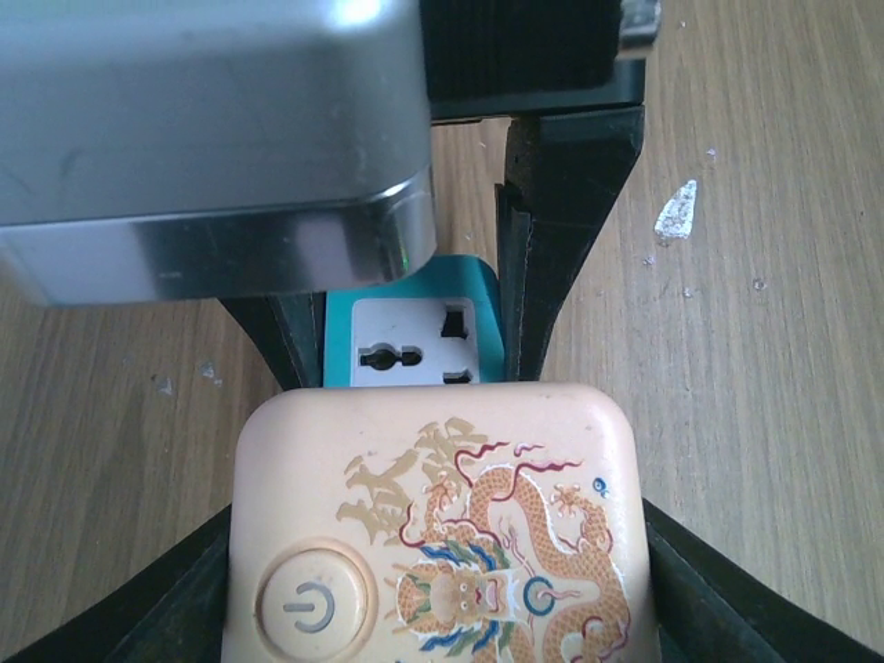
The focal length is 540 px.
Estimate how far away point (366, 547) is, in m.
0.069
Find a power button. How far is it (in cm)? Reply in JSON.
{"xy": [314, 597], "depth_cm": 6.7}
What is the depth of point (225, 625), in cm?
5.7
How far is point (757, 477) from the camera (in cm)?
18.3
